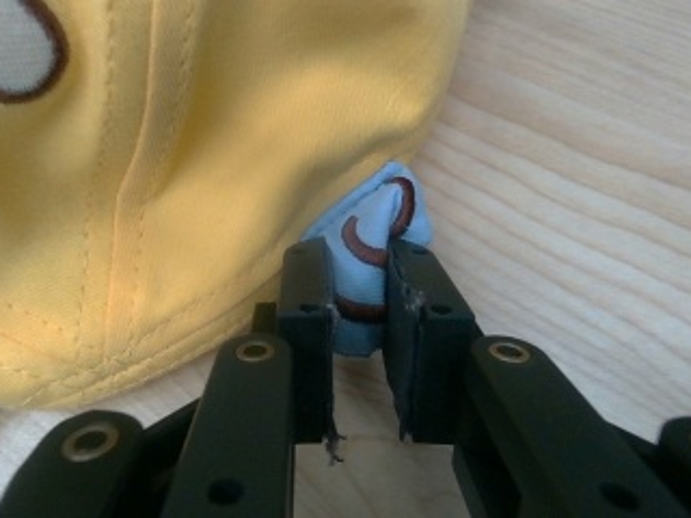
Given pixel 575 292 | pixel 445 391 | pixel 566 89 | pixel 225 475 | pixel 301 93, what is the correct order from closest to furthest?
pixel 225 475 < pixel 445 391 < pixel 301 93 < pixel 575 292 < pixel 566 89

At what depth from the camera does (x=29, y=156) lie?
0.096 metres

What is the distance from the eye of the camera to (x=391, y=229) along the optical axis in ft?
0.339

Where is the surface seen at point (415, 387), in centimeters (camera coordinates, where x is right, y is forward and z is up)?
(1.2, 8.0, -2.2)

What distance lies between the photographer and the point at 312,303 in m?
0.077

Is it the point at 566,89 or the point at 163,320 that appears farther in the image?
the point at 566,89

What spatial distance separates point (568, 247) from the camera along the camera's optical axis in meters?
0.142

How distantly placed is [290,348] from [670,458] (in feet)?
0.163

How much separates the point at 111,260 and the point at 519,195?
117 mm

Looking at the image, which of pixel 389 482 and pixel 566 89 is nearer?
pixel 389 482

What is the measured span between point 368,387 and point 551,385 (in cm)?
6.2

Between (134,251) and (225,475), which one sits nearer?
(225,475)

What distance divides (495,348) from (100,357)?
0.251 feet

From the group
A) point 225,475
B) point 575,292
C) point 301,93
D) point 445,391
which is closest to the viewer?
point 225,475

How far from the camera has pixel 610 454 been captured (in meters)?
0.053

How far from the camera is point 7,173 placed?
95 millimetres

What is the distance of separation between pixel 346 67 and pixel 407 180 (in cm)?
2.8

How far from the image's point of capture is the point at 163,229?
0.097m

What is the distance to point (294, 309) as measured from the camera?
0.248 ft

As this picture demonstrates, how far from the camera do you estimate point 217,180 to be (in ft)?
0.328

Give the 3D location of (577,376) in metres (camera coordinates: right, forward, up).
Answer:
(0.059, 0.125, -0.030)

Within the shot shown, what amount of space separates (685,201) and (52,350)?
0.176 meters

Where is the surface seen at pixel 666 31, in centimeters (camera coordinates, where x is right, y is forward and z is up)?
(11.7, 18.0, 8.3)
